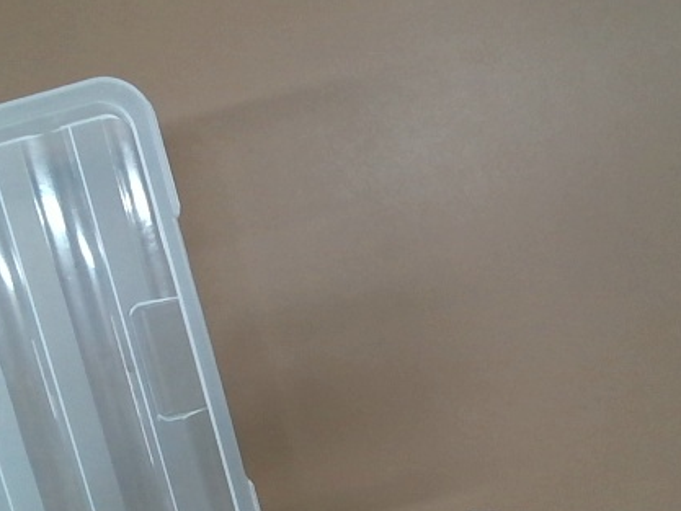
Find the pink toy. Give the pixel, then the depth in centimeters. pink toy not found
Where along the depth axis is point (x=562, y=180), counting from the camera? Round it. 59 cm
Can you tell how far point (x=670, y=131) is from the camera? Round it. 58 cm
